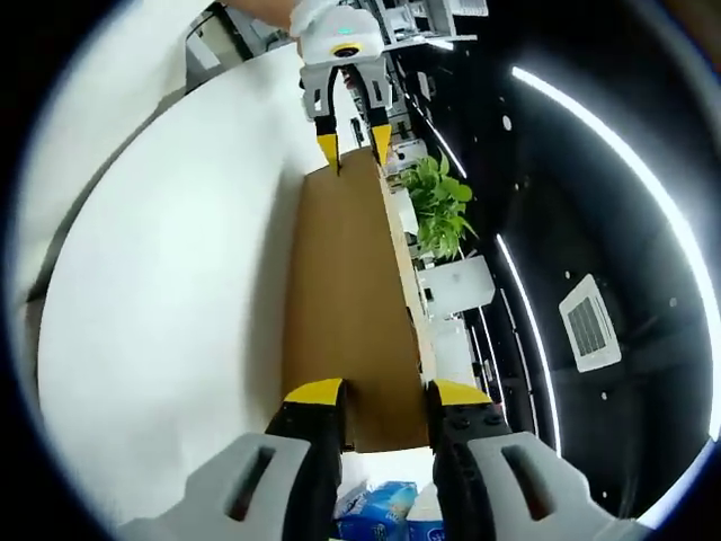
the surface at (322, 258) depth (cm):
17.1
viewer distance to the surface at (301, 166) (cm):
27.0
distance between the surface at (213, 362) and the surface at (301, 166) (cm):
25.6
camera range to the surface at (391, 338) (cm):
12.1
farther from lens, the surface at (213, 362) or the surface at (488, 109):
surface at (488, 109)
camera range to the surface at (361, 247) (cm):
16.3
